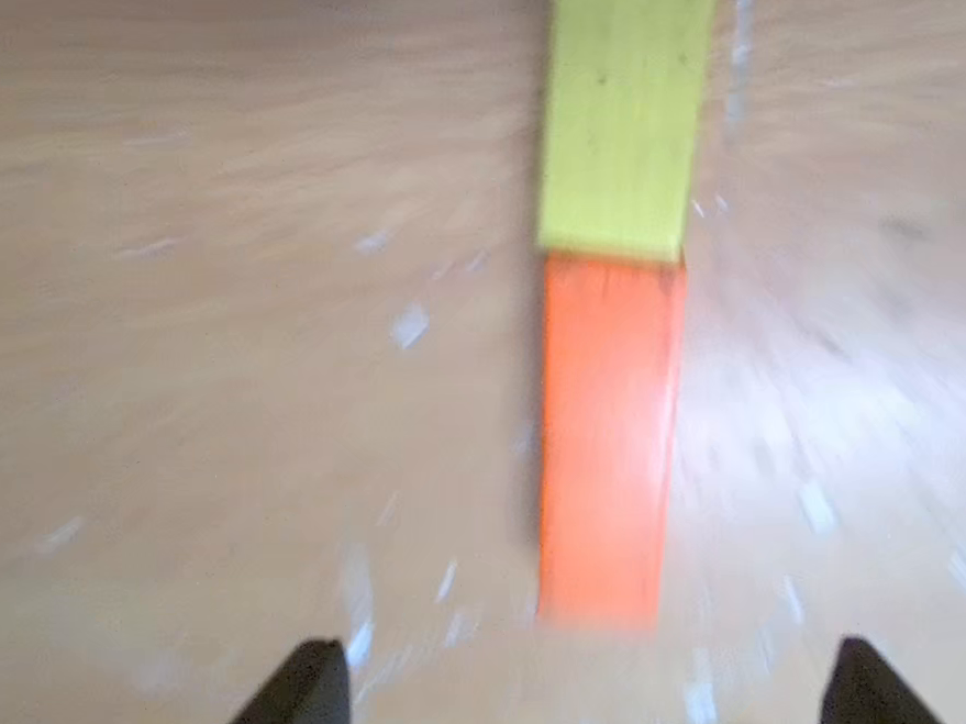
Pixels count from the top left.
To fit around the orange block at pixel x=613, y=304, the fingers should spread 3.0cm.
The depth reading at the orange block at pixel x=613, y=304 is 16.2cm.
